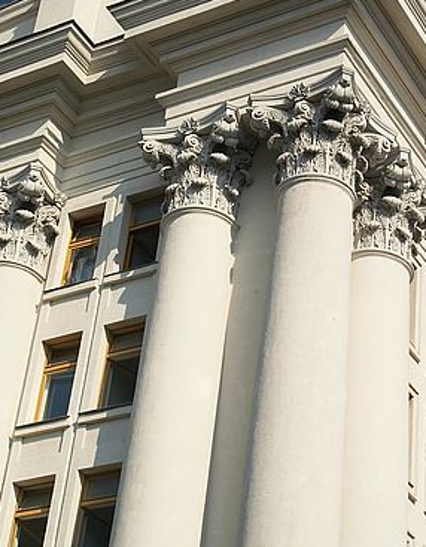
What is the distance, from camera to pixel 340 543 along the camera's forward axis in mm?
23969

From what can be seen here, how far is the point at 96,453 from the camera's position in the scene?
27215 millimetres

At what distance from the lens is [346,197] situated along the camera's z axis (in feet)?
86.4

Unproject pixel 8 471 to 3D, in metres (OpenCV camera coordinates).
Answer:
(-3.87, 3.74, 28.30)

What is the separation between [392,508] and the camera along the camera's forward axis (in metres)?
24.6

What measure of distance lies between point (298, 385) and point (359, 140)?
5254 millimetres

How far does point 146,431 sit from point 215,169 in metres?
5.51

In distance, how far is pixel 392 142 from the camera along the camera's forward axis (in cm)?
2735

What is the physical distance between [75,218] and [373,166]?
283 inches

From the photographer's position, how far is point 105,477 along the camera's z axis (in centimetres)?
2718

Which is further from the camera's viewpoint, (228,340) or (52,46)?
(52,46)

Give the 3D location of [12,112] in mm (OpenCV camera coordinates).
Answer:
(-4376, -3515, 32448)

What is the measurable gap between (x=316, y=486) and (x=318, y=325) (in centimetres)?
290

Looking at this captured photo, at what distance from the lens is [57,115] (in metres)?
32.1

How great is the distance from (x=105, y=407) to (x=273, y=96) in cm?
662

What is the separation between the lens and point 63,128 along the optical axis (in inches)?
1268

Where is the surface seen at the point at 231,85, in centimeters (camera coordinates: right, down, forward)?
(36, -367, 2894)

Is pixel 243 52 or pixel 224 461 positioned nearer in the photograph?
pixel 224 461

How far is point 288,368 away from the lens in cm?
2402

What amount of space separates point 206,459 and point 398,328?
4.48 meters
